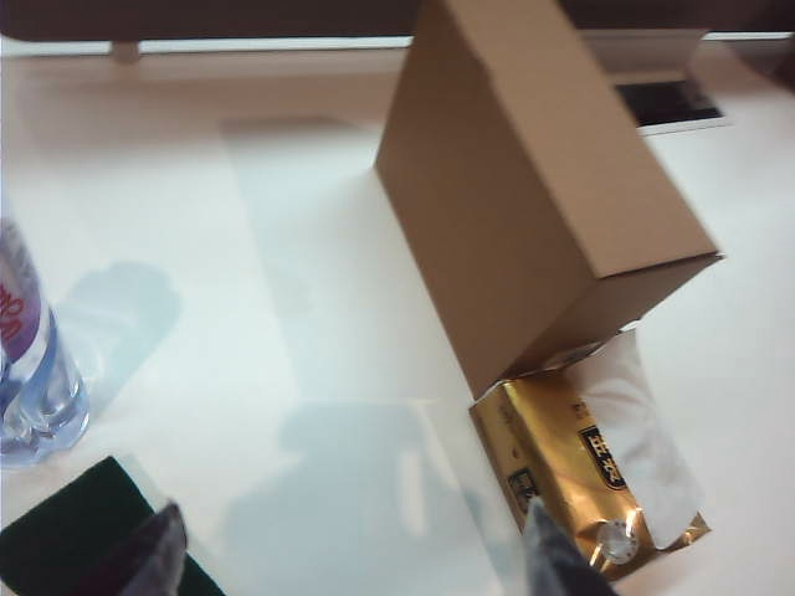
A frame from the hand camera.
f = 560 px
**Is the gripper currently to the right of the tissue pack near x=548, y=450, so that it must move left? Format: JSON**
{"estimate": false}

**Check whether the end effector's approach axis comes within 4 centimeters of the box near x=550, y=230. Format: JSON**
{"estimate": false}

**Am I to the right of the bottle, meaning I should slide left? Format: JSON**
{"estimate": true}

